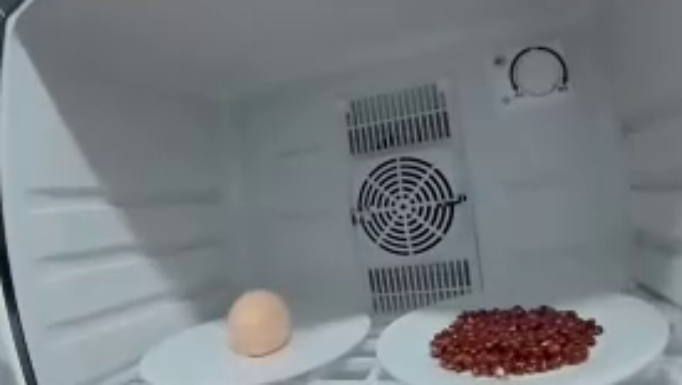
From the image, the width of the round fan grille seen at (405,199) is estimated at 0.083 m.
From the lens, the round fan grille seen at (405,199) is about 0.309 m away.
